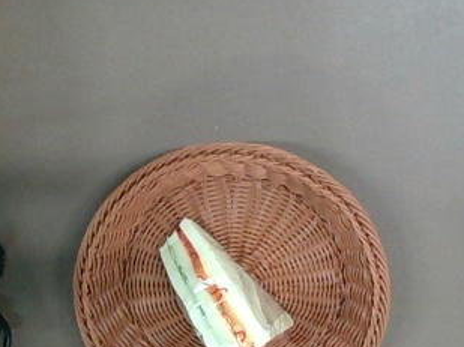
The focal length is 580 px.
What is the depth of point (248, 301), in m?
0.496
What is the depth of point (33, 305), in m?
0.600
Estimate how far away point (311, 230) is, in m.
0.568
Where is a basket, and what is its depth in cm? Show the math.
Location: (280, 215)
Edges: (75, 291), (389, 291)
Apparent size = 389 − 75 = 314 px
Actual size ≈ 29.0 cm
Distance = focal length × actual size / apparent size = 580 × 29.0 / 314 = 53.6 cm
